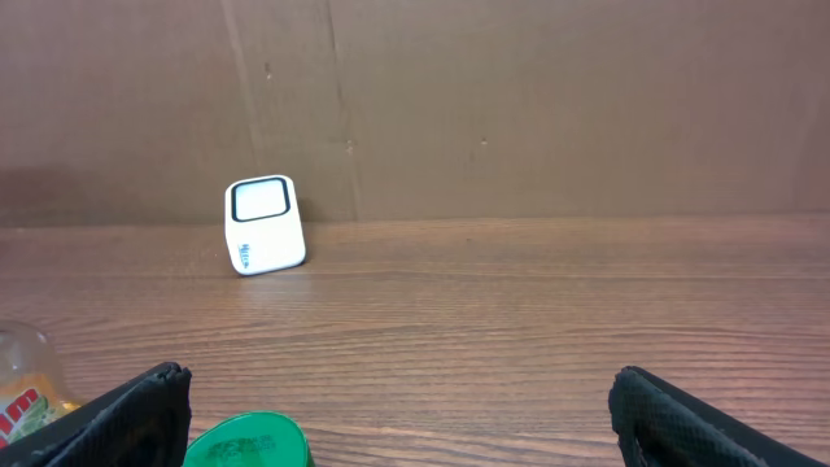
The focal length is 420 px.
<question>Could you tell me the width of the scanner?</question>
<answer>9 cm</answer>
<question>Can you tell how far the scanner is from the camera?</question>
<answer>51 cm</answer>
